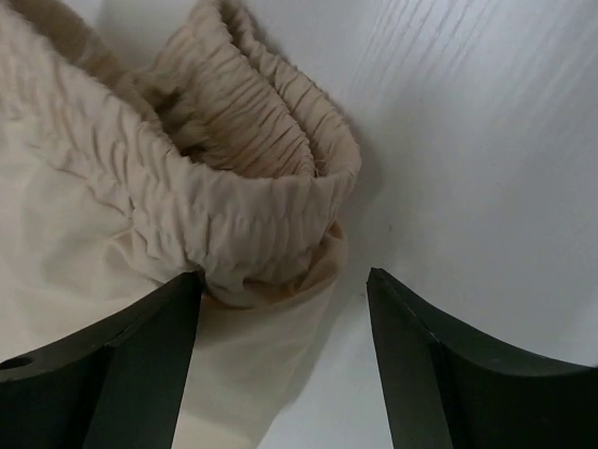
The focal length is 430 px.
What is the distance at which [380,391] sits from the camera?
21.1 centimetres

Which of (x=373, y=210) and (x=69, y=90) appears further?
(x=373, y=210)

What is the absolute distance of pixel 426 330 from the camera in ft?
0.30

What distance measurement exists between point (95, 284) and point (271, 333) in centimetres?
7.2

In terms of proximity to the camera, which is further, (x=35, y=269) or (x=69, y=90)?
(x=35, y=269)

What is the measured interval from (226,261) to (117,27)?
13.0 centimetres

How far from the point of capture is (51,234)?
0.555 ft

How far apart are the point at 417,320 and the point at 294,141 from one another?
0.09 m

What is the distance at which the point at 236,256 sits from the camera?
13.4 centimetres

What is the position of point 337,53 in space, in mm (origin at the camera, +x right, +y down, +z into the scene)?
(14, -62, 155)

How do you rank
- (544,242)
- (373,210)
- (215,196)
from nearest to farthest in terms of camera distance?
(215,196), (544,242), (373,210)

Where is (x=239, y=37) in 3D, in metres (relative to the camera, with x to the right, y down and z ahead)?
(-0.022, -0.071, 0.160)

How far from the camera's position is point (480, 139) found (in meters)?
0.15

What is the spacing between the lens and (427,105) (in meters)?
0.15

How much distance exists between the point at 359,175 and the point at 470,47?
0.06m

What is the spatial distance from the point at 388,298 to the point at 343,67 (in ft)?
0.28

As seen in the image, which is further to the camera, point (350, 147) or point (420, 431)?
point (350, 147)

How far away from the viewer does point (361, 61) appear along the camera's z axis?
152 millimetres

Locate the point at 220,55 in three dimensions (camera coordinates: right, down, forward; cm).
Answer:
(-2.9, -6.2, 15.7)

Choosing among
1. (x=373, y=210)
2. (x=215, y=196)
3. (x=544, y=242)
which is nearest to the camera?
(x=215, y=196)

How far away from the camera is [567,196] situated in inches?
5.56

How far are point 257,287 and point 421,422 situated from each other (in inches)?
2.93

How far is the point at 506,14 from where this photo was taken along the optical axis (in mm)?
129
